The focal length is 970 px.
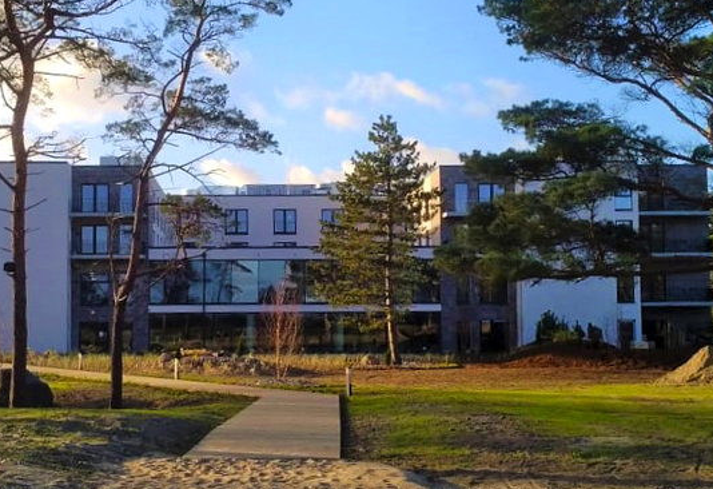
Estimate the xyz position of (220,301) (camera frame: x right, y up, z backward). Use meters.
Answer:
(-7.22, -3.02, -51.38)

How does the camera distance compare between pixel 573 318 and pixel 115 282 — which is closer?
pixel 115 282

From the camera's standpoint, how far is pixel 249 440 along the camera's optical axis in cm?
1400

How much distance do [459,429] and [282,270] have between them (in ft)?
121

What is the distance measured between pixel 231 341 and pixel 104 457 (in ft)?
128

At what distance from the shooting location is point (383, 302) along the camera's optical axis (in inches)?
1632

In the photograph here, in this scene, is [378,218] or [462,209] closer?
[378,218]

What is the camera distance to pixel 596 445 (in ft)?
44.9

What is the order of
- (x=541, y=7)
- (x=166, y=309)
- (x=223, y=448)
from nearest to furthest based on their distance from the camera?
(x=223, y=448) < (x=541, y=7) < (x=166, y=309)

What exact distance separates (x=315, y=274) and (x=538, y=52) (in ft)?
103

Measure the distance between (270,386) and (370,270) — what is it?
51.1ft

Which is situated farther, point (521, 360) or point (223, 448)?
point (521, 360)

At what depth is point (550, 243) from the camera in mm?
16112

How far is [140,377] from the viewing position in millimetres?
29489

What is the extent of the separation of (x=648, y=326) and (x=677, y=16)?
142ft

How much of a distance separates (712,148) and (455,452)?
6146 mm

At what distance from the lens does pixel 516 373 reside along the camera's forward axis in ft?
119

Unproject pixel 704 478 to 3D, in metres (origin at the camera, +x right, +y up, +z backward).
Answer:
(3.98, -2.69, -11.35)

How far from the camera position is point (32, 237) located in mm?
53254

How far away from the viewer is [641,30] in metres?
16.2

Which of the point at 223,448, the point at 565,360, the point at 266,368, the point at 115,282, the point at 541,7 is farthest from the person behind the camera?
the point at 565,360

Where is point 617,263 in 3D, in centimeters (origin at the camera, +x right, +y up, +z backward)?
(437, -32, -1648)

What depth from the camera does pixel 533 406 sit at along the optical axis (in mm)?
19459
